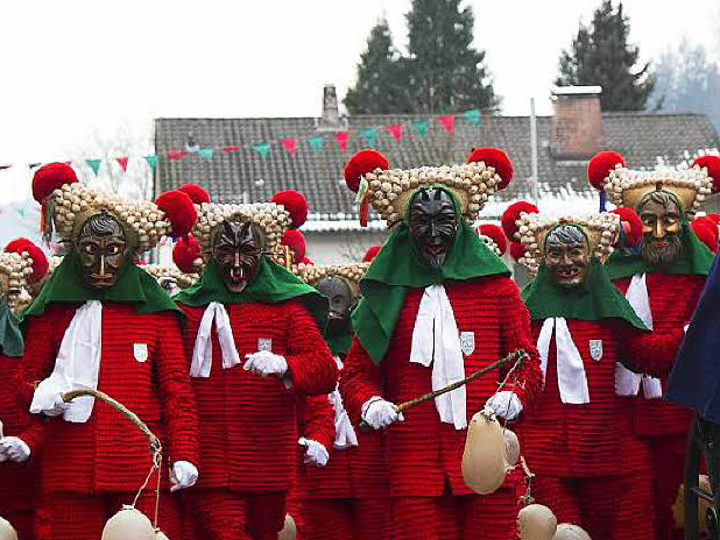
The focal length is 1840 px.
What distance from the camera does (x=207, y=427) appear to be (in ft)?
28.0

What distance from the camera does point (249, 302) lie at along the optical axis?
8749 mm

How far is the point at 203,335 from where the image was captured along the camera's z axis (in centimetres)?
864

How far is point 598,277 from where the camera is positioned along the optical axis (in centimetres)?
908

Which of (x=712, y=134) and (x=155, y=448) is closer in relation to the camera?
(x=155, y=448)

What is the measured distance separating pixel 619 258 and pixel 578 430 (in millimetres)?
1424

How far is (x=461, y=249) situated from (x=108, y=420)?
1.67 m

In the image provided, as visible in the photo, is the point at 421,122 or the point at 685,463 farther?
the point at 421,122

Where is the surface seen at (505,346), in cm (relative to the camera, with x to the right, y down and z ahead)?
(62, 33, 785)

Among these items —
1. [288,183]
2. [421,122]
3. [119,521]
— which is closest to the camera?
[119,521]

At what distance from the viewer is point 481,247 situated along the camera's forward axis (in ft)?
26.2

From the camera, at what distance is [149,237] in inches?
322

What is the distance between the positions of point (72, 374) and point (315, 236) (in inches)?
1313

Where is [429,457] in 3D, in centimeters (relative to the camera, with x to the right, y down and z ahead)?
(28, 77, 755)

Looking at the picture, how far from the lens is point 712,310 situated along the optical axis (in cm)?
736

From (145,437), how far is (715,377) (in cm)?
238

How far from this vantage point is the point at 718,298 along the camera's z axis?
289 inches

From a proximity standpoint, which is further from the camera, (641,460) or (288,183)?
(288,183)

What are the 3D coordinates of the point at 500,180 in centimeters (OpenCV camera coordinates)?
(64, -40, 837)

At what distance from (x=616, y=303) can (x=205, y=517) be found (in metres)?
2.28

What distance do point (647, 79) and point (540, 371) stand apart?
178 feet

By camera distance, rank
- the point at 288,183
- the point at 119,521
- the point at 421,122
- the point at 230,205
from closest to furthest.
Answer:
the point at 119,521 < the point at 230,205 < the point at 421,122 < the point at 288,183

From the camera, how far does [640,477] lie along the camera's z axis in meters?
8.95
